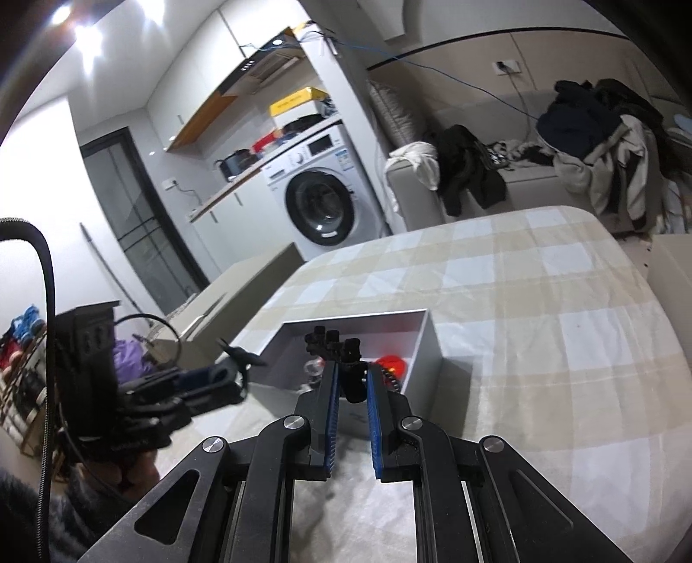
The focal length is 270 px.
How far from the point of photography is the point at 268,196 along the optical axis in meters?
1.675

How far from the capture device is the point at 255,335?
1.580 feet

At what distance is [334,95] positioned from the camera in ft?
3.525

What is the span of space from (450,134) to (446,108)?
438 mm

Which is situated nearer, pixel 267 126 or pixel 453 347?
pixel 453 347

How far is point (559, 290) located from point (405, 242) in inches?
13.35

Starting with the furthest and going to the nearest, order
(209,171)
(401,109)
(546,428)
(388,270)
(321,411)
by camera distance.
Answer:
1. (209,171)
2. (401,109)
3. (388,270)
4. (546,428)
5. (321,411)

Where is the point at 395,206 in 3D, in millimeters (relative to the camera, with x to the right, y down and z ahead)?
(205, -462, 1241)

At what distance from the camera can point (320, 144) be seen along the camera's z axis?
4.117 feet

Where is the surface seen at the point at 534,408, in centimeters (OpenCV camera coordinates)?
(14.6, 8.7, 16.5)

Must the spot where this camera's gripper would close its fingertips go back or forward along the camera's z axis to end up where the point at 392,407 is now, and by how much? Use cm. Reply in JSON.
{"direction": "back", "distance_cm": 4.1}

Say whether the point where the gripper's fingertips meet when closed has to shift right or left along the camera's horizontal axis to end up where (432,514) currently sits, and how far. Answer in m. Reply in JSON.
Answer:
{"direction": "right", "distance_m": 0.016}

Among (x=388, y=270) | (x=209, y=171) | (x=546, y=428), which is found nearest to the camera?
(x=546, y=428)

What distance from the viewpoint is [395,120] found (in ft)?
3.779

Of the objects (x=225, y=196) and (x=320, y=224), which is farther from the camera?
(x=225, y=196)

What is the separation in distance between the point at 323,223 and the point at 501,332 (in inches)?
57.48

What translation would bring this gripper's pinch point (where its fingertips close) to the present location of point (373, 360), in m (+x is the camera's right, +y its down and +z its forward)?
(0.021, 0.031, 0.168)

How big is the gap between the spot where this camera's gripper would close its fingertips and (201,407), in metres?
0.118

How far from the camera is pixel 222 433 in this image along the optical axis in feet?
0.953

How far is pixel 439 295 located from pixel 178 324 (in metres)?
0.691

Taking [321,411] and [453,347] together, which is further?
[453,347]

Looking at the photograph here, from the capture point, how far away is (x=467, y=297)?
31.5 centimetres

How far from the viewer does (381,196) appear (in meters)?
1.383

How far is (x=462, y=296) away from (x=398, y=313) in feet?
0.412

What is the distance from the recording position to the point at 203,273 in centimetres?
227.8

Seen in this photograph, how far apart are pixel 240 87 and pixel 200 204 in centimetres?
123.8

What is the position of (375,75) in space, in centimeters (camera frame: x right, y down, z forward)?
(14.5, -150.1, 130.5)
